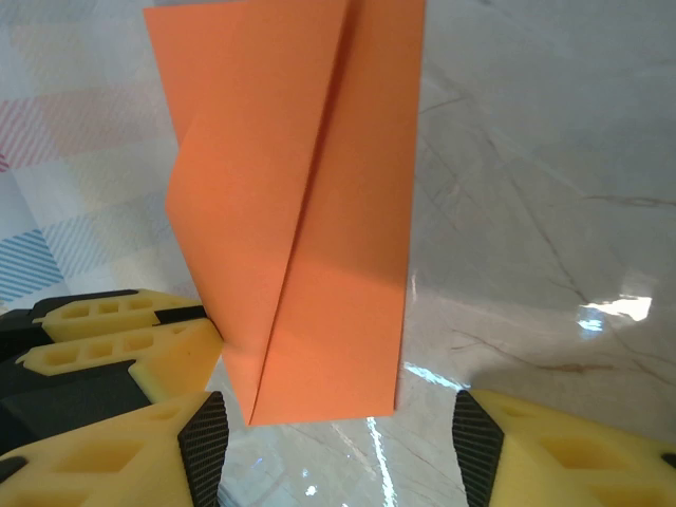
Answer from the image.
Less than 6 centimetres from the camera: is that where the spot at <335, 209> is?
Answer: No
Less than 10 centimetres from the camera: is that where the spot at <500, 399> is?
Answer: Yes
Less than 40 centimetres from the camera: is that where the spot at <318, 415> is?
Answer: Yes
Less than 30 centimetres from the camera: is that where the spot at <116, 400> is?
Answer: Yes
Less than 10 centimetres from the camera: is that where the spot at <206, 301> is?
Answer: No
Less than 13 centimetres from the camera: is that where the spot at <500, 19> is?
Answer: Yes
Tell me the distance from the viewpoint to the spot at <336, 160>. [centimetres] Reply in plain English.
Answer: The distance between the camera and the spot at <336, 160> comes out to 9.2 centimetres.
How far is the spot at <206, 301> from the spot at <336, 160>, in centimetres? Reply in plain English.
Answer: Taking depth into account, the spot at <206, 301> and the spot at <336, 160> are 9.7 centimetres apart.
